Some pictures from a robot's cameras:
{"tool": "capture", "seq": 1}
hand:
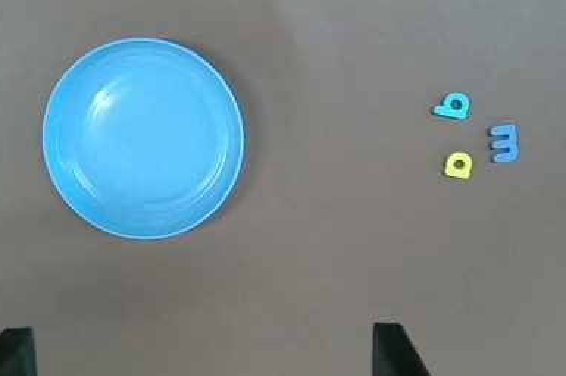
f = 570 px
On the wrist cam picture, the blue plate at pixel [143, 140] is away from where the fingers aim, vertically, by 7mm up.
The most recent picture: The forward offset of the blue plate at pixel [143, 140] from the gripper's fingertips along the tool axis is 412mm.
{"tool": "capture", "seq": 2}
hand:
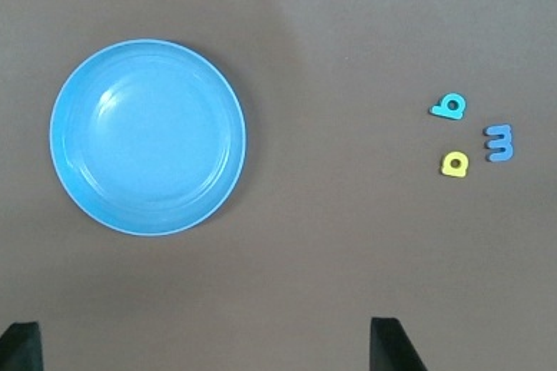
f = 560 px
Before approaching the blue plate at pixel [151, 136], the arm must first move 86mm left and 10mm up.
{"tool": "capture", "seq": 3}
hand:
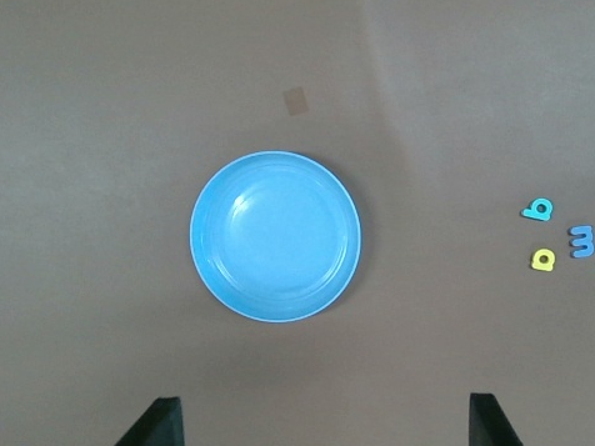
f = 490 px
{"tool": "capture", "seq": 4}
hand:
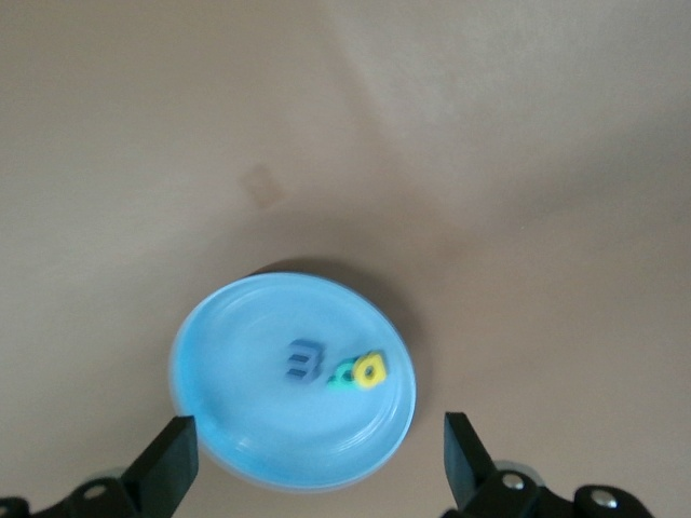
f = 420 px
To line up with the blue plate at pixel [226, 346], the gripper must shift left.
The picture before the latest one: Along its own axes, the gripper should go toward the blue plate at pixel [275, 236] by 89mm left and 8mm up.
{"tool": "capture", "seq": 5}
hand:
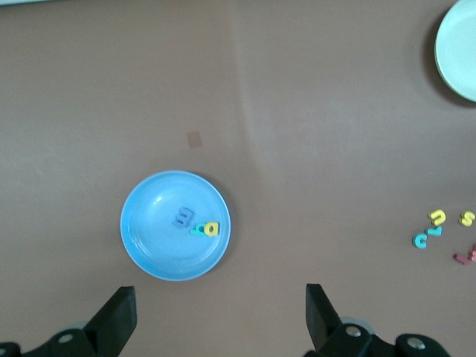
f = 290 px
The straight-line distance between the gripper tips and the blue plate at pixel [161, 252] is 402mm.
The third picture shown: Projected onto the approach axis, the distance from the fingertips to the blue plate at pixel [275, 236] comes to 412mm.
